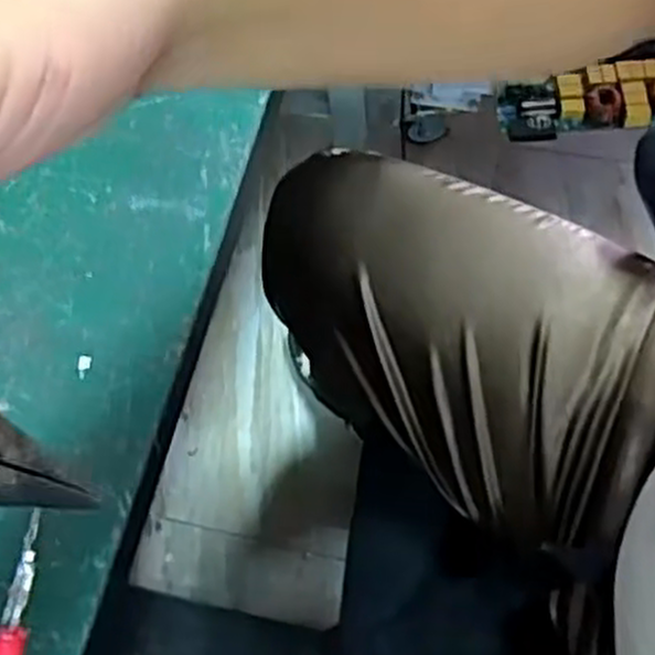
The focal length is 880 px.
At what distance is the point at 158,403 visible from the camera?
31.4cm

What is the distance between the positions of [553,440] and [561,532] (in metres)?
0.051

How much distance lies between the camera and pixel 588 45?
0.919 ft

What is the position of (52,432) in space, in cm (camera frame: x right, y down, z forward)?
(-9.6, 3.6, 31.3)

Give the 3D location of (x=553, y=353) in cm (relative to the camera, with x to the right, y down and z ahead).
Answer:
(13.3, 1.4, 52.4)

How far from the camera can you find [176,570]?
1050 millimetres

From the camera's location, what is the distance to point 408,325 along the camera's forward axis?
1.838 feet

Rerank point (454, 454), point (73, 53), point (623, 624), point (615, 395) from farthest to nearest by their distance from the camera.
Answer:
point (454, 454) → point (615, 395) → point (623, 624) → point (73, 53)

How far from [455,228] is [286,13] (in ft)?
1.289

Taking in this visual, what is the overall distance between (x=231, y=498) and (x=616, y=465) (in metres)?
0.649

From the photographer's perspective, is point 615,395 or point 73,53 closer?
point 73,53

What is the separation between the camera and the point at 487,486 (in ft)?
1.857

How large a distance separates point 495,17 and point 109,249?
0.176 meters

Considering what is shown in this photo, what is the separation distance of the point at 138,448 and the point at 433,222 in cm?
31.0

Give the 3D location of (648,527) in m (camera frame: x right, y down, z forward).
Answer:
(0.137, 0.084, 0.390)

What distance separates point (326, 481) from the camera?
1.070 m

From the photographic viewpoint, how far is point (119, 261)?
0.343 metres

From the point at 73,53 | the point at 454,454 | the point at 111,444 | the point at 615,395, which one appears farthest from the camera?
the point at 454,454

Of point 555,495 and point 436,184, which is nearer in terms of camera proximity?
point 555,495

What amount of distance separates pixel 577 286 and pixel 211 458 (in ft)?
2.189

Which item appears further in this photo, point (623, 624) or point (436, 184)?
point (436, 184)

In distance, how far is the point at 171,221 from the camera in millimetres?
347

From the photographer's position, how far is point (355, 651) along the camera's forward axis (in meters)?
0.613
